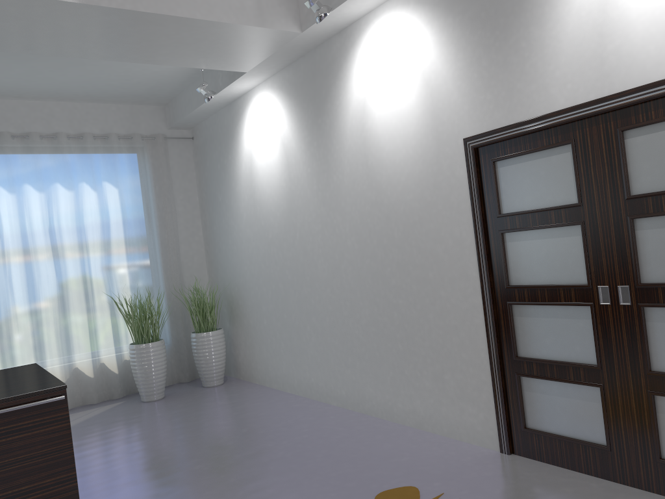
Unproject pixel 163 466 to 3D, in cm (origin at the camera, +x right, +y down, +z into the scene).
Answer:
(-124, 160, 424)

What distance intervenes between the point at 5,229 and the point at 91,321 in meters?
1.36

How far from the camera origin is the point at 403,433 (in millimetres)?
4358

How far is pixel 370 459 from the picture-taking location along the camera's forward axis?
12.8 feet

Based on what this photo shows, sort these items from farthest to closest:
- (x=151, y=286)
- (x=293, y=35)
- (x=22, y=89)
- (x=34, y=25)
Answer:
1. (x=151, y=286)
2. (x=22, y=89)
3. (x=293, y=35)
4. (x=34, y=25)

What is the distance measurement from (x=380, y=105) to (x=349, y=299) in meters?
1.65

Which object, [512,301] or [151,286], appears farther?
[151,286]

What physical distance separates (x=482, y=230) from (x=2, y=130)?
212 inches

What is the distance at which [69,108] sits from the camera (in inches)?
264

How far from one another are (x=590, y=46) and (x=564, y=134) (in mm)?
463

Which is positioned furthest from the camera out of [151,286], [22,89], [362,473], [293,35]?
[151,286]

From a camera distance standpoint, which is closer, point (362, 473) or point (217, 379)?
point (362, 473)

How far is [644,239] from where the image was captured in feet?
9.53

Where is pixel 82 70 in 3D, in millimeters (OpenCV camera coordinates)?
(-2491, -1780, 5729)

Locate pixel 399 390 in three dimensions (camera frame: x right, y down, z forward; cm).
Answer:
(53, 111, 455)

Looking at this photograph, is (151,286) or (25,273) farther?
(151,286)

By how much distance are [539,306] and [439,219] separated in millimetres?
922

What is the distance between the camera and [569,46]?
3.09 metres

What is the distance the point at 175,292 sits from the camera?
7175 millimetres

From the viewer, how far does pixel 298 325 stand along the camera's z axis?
5734 mm

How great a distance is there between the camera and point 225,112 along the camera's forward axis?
6.62 metres

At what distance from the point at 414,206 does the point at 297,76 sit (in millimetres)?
1914

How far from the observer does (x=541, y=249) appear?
3.40m
